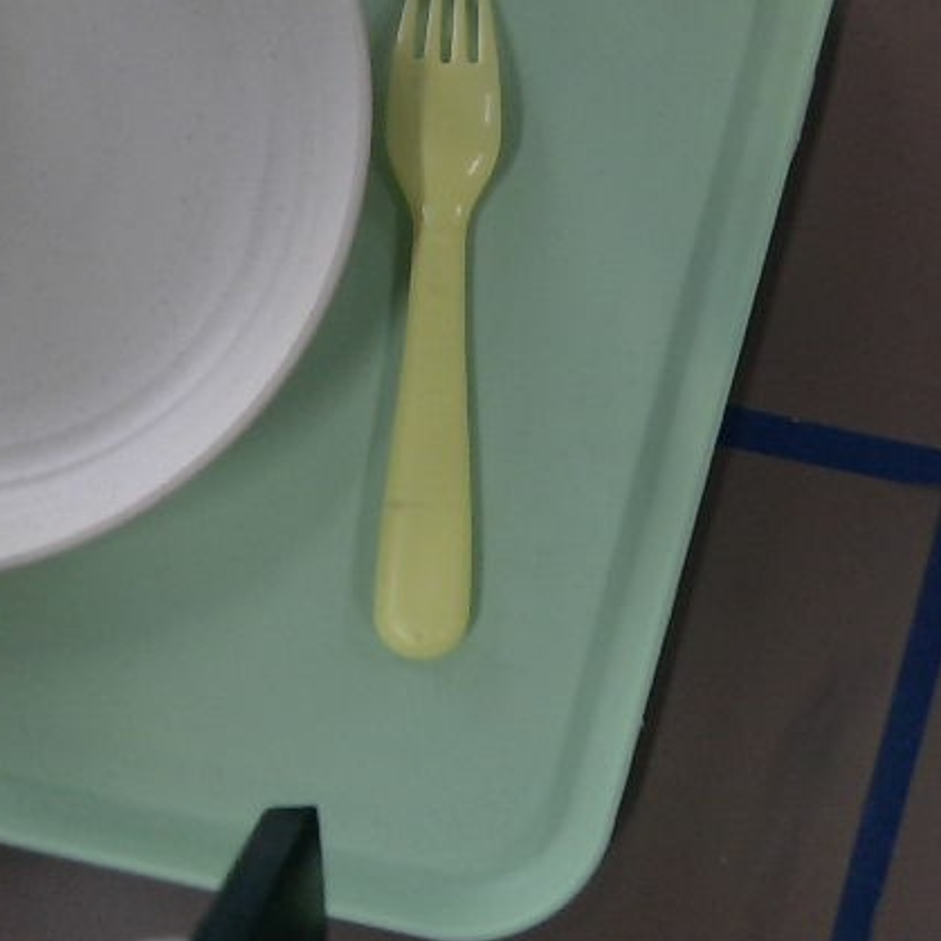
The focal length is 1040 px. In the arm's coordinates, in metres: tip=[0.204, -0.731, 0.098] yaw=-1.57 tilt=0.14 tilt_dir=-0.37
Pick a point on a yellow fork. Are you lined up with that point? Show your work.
Yellow fork: at (443, 113)
Spot straight below the gripper: (592, 705)
Gap right in the picture ≈ -0.032 m
Gap up in the picture ≈ 0.135 m
Picture right, in the arm's axes = (cos(yaw), sin(yaw)) = (cos(-1.57), sin(-1.57)) = (0.001, -1.000)
Picture up, in the arm's axes = (-sin(yaw), cos(yaw)) = (1.000, 0.001)
Move = gap right · picture right + gap up · picture up = -0.032 · (0.001, -1.000) + 0.135 · (1.000, 0.001) = (0.135, 0.032) m
Goal = tip + move = (0.204, -0.731) + (0.135, 0.032) = (0.339, -0.699) m
Length of the move = √(0.135² + 0.032²) = 0.139 m
Lined up (within 0.02 m)? 0.139 ≥ 0.02, so no
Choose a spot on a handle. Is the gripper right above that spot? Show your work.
Handle: at (423, 585)
Spot straight below the gripper: (592, 705)
Gap right in the picture ≈ -0.038 m
Gap up in the picture ≈ 0.029 m
Picture right, in the arm's axes = (cos(yaw), sin(yaw)) = (cos(-1.57), sin(-1.57)) = (0.001, -1.000)
Picture up, in the arm's axes = (-sin(yaw), cos(yaw)) = (1.000, 0.001)
Move = gap right · picture right + gap up · picture up = -0.038 · (0.001, -1.000) + 0.029 · (1.000, 0.001) = (0.029, 0.038) m
Goal = tip + move = (0.204, -0.731) + (0.029, 0.038) = (0.233, -0.693) m
Length of the move = √(0.029² + 0.038²) = 0.048 m
Lined up (within 0.02 m)? 0.048 ≥ 0.02, so no
